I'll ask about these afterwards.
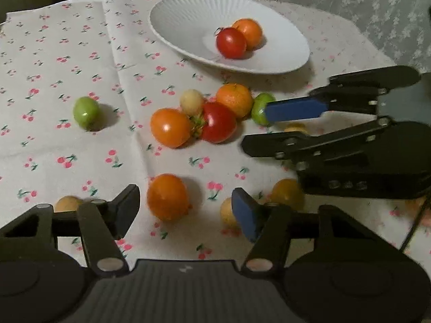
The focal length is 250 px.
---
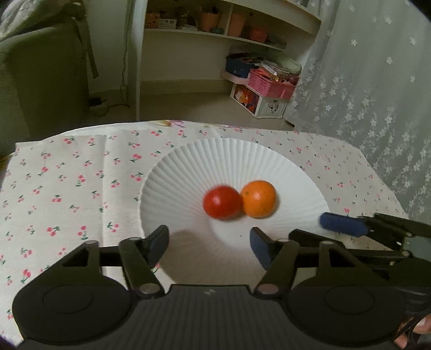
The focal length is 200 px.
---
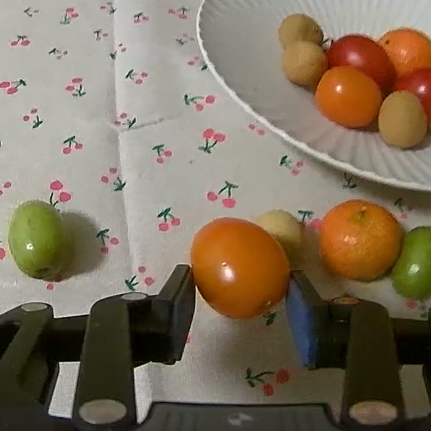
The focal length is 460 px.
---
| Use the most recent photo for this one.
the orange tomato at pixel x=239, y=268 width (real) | 3.5 cm |
